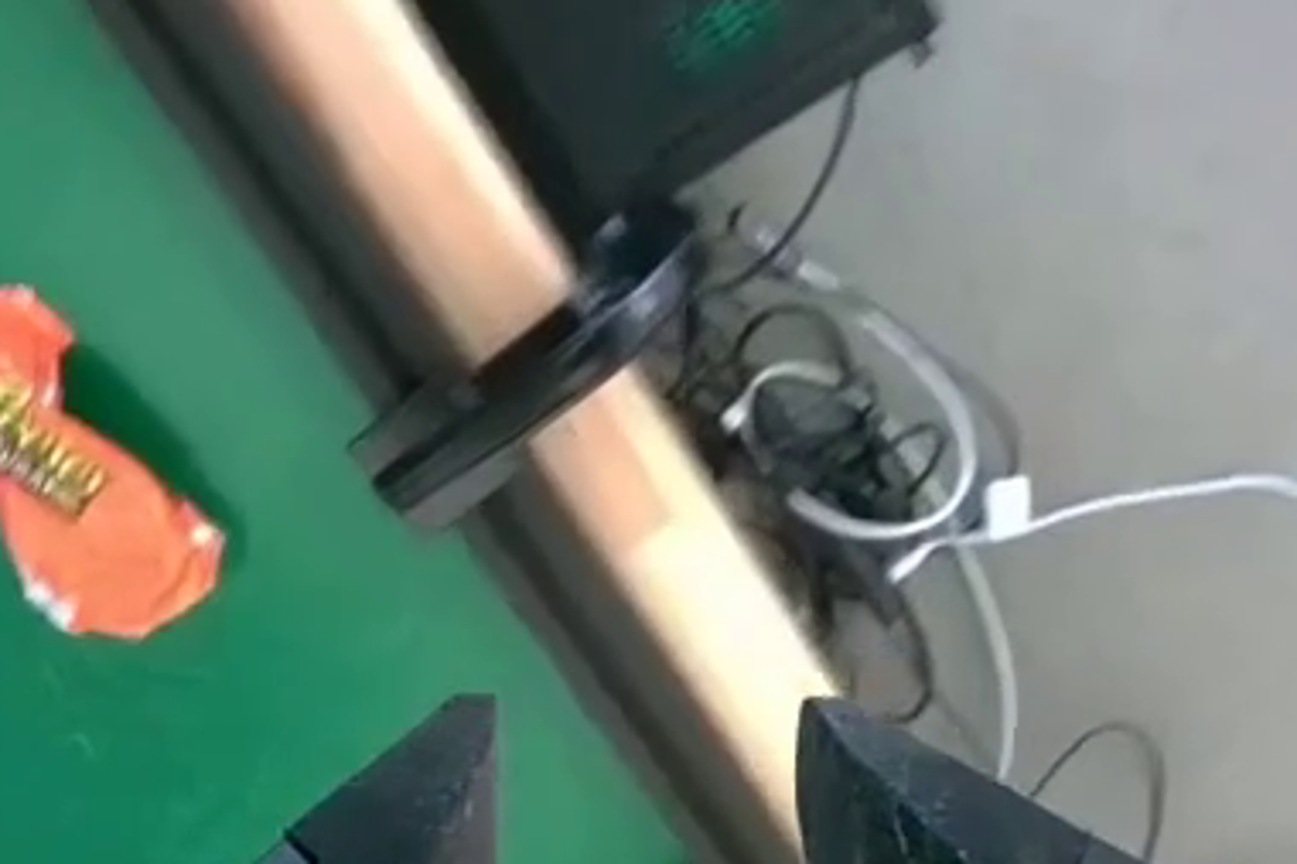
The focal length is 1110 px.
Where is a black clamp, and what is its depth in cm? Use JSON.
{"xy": [435, 452], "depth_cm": 21.4}
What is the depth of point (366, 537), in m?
0.249
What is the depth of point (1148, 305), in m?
1.037
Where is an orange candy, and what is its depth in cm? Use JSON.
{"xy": [110, 541], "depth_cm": 22.6}
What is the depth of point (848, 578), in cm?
109.8
